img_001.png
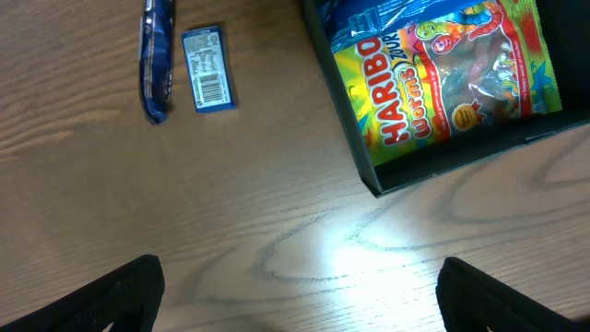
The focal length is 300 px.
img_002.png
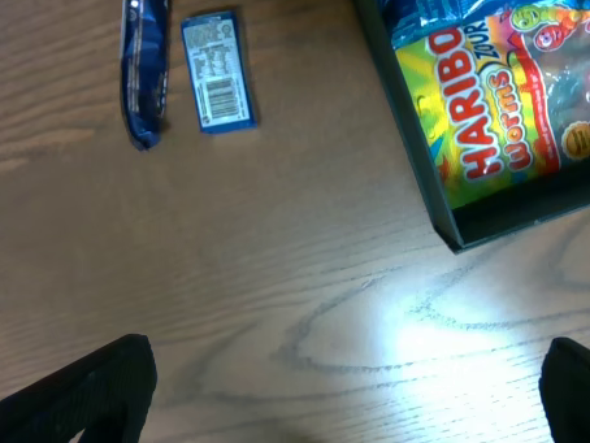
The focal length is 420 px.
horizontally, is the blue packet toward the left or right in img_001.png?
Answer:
Left
